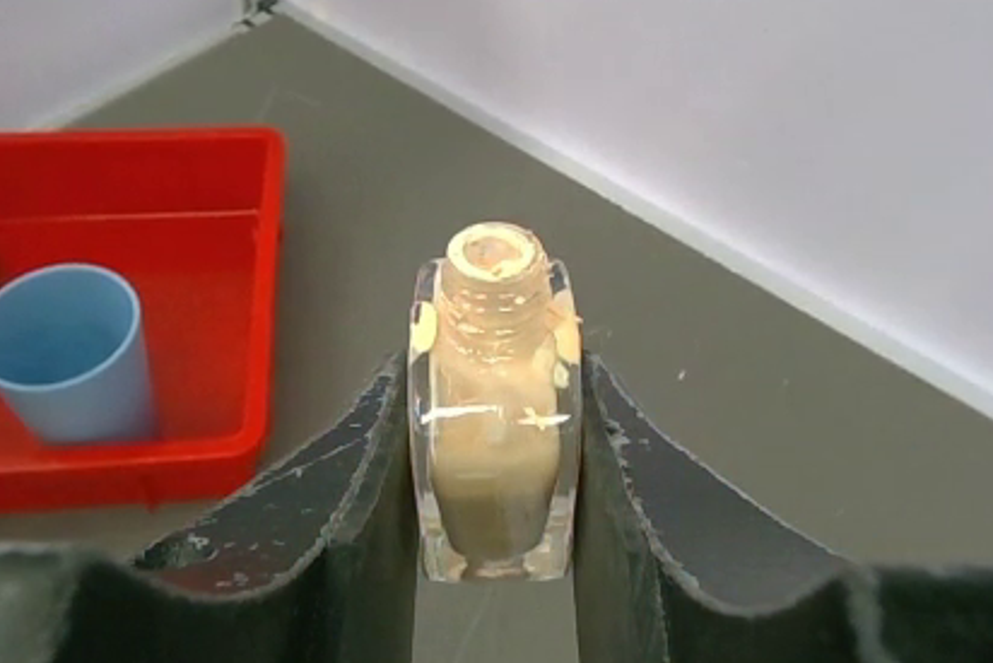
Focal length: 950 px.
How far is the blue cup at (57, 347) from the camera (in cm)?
54.6
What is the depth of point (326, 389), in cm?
66.3
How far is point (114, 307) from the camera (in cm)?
55.3
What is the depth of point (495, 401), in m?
0.110
